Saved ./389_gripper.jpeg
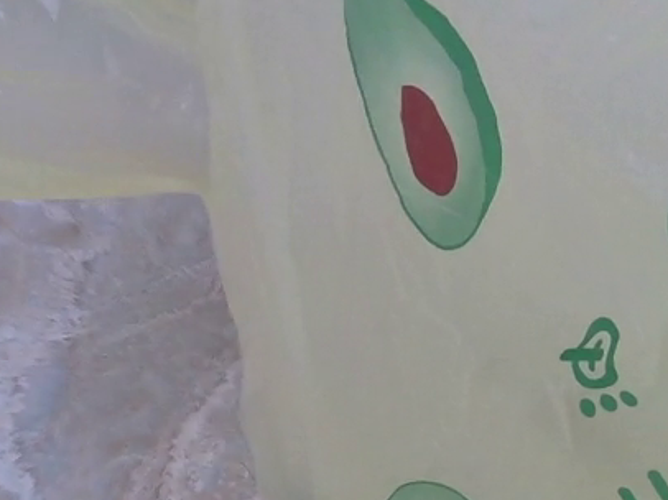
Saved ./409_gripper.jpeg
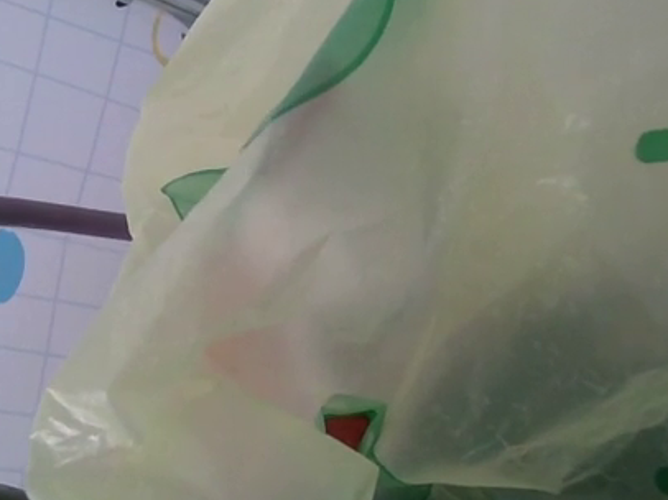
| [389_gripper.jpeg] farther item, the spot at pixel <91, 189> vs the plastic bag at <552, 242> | the plastic bag at <552, 242> |
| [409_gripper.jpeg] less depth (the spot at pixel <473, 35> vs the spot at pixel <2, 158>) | the spot at pixel <473, 35> |
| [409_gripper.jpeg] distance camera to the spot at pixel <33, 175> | 72.4 cm |
